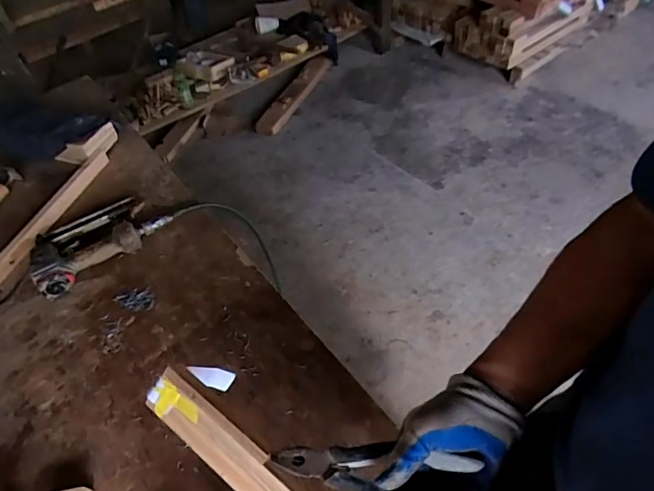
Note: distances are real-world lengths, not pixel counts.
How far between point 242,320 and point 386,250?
1064 millimetres

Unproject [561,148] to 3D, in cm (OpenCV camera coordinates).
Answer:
(98.4, -40.0, 197.1)

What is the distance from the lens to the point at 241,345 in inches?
28.56

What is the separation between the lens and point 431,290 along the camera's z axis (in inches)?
64.14

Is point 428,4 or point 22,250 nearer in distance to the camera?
point 22,250

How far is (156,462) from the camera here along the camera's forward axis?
612 millimetres

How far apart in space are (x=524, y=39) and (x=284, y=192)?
1272 millimetres

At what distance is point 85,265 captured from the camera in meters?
0.815

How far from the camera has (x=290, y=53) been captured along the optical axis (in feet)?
7.045

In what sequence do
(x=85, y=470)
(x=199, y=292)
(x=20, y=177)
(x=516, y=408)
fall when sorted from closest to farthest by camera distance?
(x=516, y=408) < (x=85, y=470) < (x=199, y=292) < (x=20, y=177)

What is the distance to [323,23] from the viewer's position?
7.086ft

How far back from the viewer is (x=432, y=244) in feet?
5.707

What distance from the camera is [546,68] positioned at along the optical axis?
2191 mm

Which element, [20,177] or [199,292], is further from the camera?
[20,177]

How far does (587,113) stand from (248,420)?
6.836 feet

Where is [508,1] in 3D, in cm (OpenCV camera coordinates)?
(75.3, -100.4, 200.0)

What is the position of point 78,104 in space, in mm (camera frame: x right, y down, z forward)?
(-652, -365, 1202)

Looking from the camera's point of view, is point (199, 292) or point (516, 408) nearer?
point (516, 408)

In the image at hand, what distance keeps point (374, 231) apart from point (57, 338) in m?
1.252

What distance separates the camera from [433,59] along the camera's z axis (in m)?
2.176

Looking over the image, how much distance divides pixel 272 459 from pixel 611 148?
6.669 feet

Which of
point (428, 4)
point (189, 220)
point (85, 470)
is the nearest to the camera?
point (85, 470)

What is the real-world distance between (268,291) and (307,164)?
1.340m
